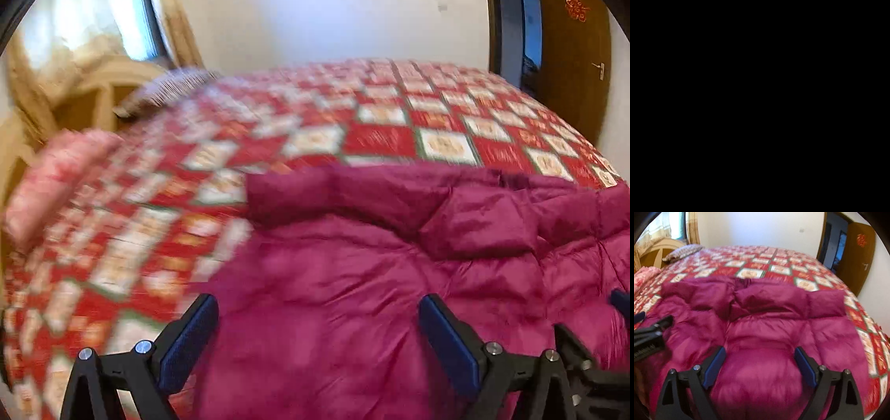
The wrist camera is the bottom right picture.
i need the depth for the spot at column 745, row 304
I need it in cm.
13.4 centimetres
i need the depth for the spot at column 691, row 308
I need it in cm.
13.1 centimetres
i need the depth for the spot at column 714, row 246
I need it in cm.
157.5 centimetres
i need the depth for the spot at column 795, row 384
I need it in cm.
7.1 centimetres
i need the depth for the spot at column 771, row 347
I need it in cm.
10.9 centimetres
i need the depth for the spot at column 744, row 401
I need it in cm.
6.1 centimetres
